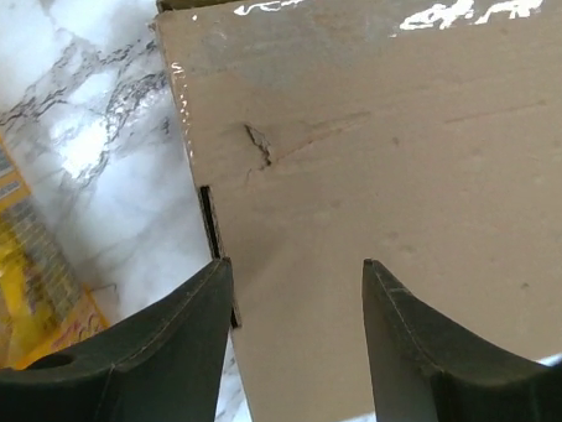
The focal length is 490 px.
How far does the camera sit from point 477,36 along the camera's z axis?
182 millimetres

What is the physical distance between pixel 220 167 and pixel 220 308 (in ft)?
0.209

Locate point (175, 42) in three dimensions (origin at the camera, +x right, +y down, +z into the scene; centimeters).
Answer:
(-3.6, -5.7, 16.6)

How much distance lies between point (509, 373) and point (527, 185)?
16.0cm

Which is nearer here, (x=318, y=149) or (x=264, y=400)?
(x=318, y=149)

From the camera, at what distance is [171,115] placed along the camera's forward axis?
0.763 feet

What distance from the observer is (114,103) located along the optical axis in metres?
0.227

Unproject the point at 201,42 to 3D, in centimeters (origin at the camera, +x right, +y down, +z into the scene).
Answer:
(-2.7, -5.7, 16.7)

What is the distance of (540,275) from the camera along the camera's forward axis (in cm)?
21.6

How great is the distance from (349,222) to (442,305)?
6.0 cm

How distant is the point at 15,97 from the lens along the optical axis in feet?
0.722

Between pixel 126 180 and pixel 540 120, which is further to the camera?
pixel 126 180

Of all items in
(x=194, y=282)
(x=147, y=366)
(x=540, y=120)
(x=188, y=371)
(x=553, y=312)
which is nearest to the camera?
(x=147, y=366)

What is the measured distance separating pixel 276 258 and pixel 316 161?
41mm

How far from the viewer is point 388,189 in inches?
7.59

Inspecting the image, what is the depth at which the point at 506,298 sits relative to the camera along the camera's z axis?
0.708ft

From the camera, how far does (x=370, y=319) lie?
0.128 metres

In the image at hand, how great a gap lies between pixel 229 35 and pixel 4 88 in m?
0.115

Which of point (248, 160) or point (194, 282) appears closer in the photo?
point (194, 282)

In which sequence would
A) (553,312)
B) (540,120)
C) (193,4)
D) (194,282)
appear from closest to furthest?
1. (194,282)
2. (193,4)
3. (540,120)
4. (553,312)

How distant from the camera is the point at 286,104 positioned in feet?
0.582

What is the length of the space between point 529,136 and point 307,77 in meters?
0.099

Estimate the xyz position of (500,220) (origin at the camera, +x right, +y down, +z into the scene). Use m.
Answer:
(0.096, 0.004, 0.205)
